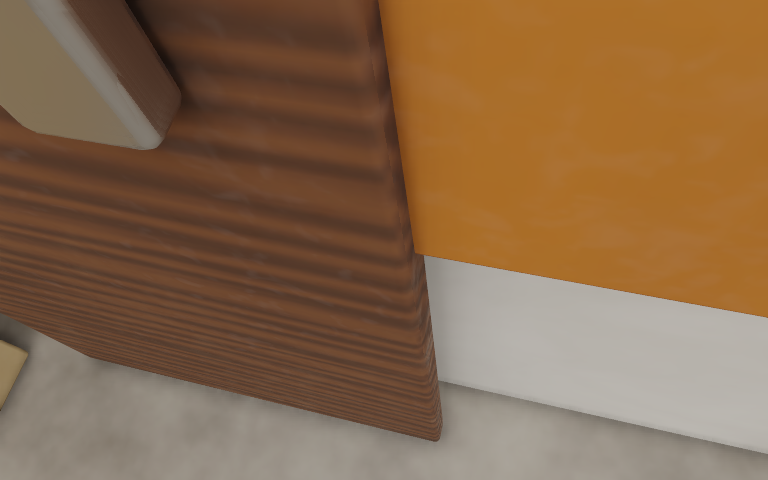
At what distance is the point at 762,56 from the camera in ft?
0.746

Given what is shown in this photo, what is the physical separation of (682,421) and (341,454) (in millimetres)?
677

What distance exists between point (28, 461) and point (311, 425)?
0.642m

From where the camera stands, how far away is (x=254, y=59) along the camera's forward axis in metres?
0.272

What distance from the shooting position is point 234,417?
134.2cm

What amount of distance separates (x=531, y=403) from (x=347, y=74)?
1.154 m

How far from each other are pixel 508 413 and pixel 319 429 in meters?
0.407

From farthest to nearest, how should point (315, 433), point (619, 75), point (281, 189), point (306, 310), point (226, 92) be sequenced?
point (315, 433) > point (306, 310) > point (281, 189) > point (226, 92) > point (619, 75)

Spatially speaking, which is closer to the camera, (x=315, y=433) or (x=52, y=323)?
(x=52, y=323)

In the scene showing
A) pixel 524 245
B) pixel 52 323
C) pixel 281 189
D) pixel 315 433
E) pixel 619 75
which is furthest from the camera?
pixel 315 433

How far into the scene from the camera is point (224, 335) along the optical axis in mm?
826

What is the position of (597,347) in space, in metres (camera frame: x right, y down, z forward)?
(0.313, 0.158, 0.888)

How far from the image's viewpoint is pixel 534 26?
24.1 centimetres

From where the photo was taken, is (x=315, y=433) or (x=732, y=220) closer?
(x=732, y=220)

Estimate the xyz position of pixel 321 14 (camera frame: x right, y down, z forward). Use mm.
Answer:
(-24, -88, 236)

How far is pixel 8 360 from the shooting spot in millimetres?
1398

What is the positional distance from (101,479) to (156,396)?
7.86 inches

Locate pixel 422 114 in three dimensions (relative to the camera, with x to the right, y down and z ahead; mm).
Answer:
(20, -64, 311)

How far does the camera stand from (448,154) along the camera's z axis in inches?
13.27

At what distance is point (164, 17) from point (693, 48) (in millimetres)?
217

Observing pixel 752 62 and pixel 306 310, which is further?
pixel 306 310

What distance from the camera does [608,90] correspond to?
0.263 m

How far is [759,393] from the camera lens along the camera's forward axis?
893mm
